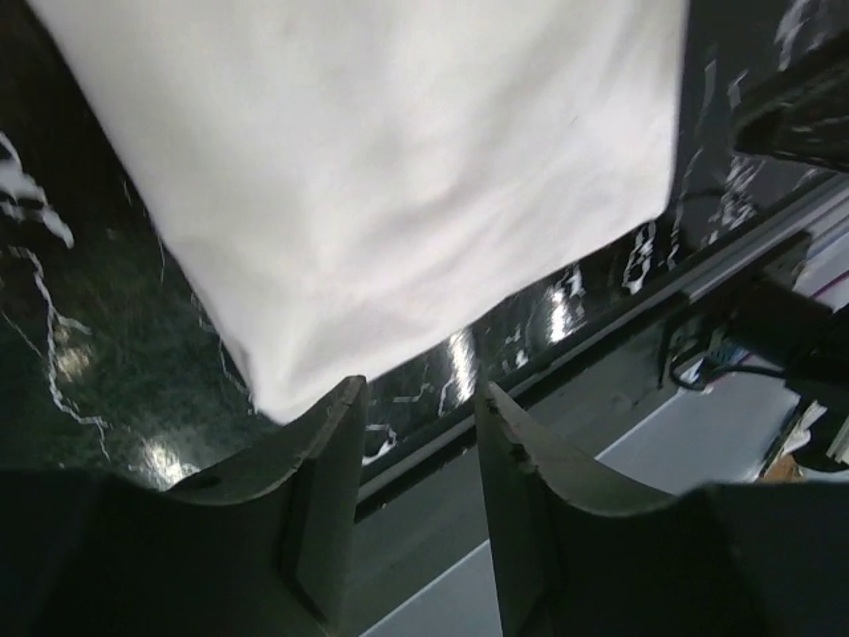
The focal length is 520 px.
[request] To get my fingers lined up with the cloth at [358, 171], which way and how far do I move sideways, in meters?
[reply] 0.023 meters left.
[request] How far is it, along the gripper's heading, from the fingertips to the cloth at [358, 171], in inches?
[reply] 3.2 inches.
